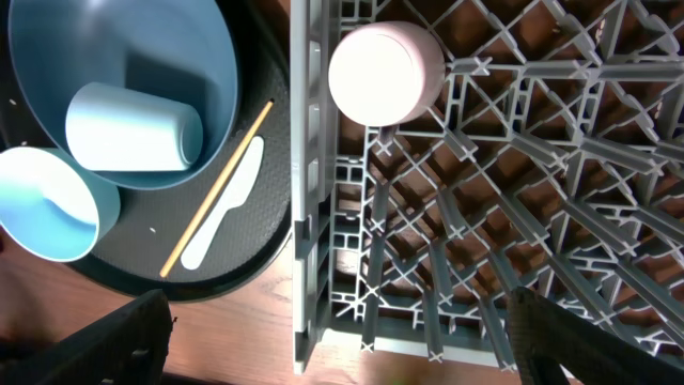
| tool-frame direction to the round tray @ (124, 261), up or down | Down |
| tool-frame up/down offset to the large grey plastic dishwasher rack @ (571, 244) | Down: 3.8 inches |
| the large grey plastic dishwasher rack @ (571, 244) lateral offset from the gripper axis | Right: 7.9 inches |
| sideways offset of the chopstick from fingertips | Left: 4.1 inches |
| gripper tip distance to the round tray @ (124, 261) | 15.6 inches |
